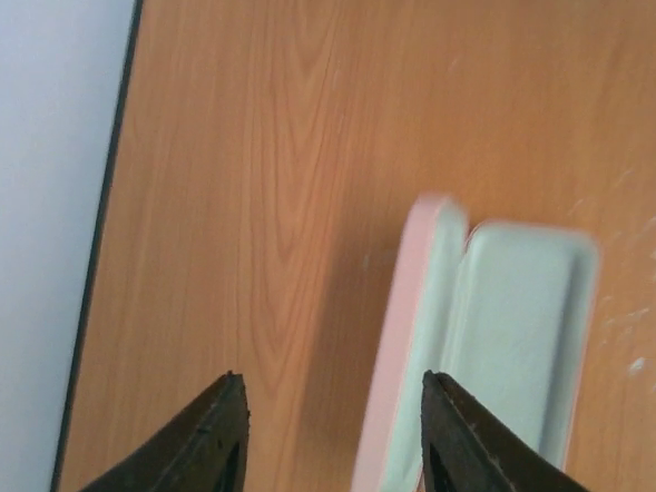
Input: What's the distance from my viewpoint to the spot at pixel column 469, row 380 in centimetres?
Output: around 25.4 cm
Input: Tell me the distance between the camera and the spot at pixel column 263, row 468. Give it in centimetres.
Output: around 30.4 cm
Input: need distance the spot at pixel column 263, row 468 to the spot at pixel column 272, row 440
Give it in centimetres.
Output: around 2.1 cm
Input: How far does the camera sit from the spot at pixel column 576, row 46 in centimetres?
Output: around 25.7 cm
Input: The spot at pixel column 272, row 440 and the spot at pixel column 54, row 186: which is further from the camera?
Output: the spot at pixel column 54, row 186
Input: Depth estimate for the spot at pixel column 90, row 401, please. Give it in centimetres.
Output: around 37.7 cm
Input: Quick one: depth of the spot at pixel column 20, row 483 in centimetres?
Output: around 38.6 cm
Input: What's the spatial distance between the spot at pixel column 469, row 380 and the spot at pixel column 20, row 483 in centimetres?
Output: around 40.2 cm
